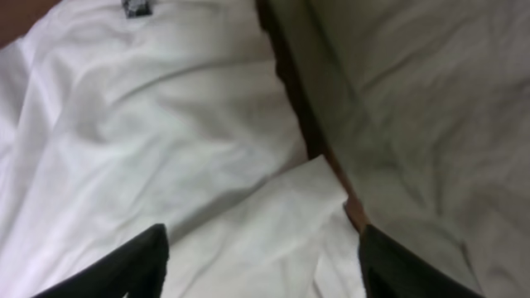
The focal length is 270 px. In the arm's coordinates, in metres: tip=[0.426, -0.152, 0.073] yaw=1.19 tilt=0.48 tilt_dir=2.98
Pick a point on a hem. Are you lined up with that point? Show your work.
Hem: at (414, 98)
Where the gripper would land: (276, 207)
Error right in the image ≈ 0.082 m
Error up in the image ≈ 0.067 m
Image right, in the arm's axes = (cos(yaw), sin(yaw)) = (cos(1.19), sin(1.19)) = (0.372, 0.928)
Image up, in the arm's axes = (-sin(yaw), cos(yaw)) = (-0.928, 0.372)
Move = error right × image right + error up × image up = 0.082 × (0.372, 0.928) + 0.067 × (-0.928, 0.372) = (-0.032, 0.101) m
Target = tip + move = (0.426, -0.152) + (-0.032, 0.101) = (0.394, -0.051) m
Distance to move = √((-0.032)² + 0.101²) = 0.106 m
Lined up (within 0.02 m)? 0.106 ≥ 0.02, so no
